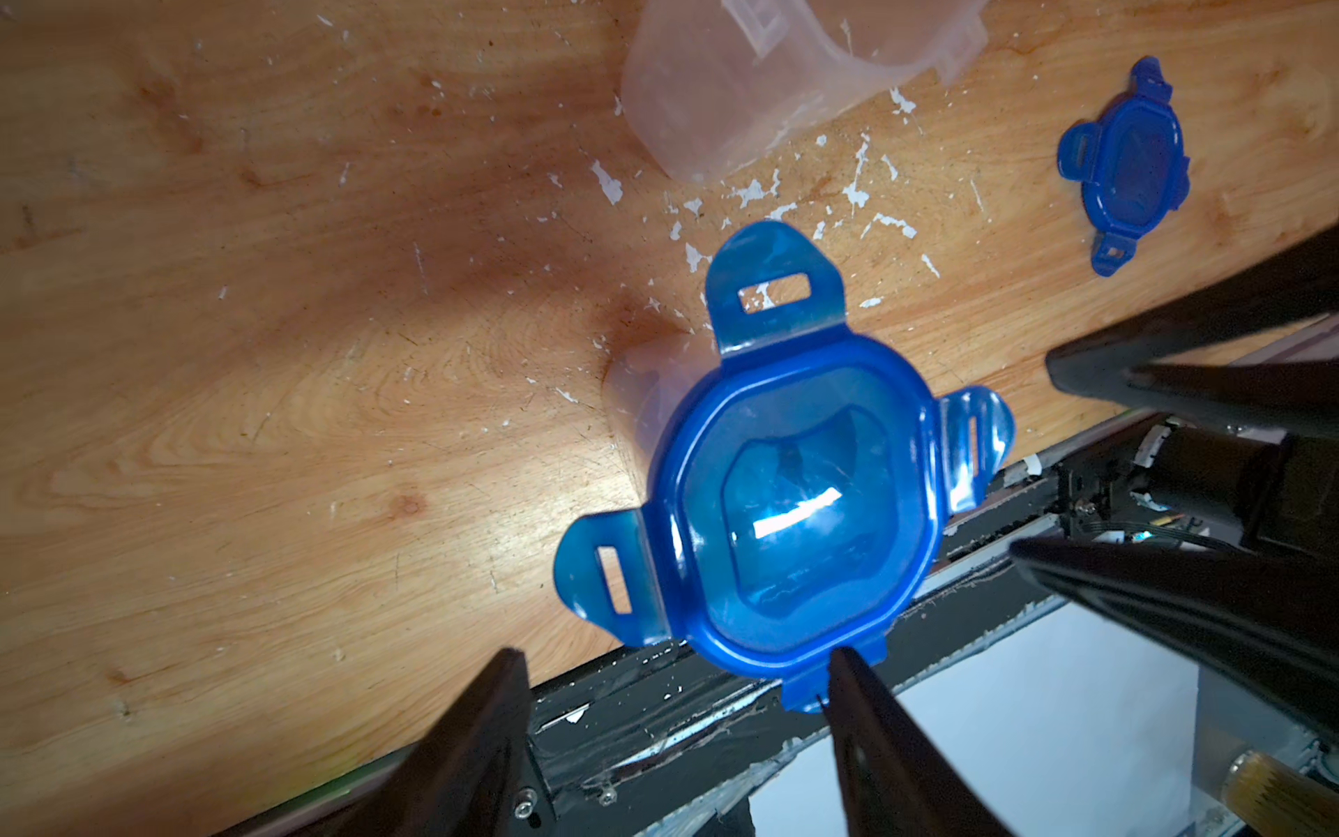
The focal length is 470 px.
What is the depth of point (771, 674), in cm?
11.9
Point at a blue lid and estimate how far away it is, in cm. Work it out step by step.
Pixel: (816, 466)
Edges: (698, 651), (869, 339)
Apparent size = sqrt((869 - 698)^2 + (651 - 339)^2) = 356 px
Actual size: about 8.1 cm
Distance = focal length * actual size / apparent size = 470 * 8.1 / 356 = 10.7 cm
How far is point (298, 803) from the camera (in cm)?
23.5
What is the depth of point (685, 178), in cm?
22.9
